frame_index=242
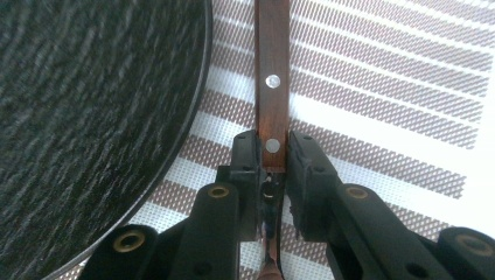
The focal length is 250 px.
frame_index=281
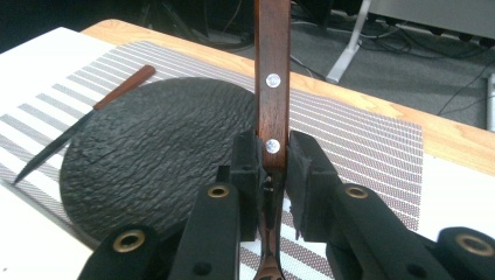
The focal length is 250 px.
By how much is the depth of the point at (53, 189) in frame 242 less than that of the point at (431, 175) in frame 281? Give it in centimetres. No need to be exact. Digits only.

15

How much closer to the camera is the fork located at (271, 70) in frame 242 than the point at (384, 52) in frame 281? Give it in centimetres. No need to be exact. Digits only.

146

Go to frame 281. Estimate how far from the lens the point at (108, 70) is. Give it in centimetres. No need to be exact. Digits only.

36

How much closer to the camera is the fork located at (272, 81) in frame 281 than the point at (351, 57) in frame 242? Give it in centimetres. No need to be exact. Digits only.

3

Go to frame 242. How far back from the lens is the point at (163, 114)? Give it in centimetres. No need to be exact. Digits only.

10

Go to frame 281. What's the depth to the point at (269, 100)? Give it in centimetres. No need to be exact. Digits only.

9

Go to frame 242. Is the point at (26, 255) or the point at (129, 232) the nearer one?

point at (129, 232)

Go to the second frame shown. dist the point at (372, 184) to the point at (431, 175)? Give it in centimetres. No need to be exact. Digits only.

6

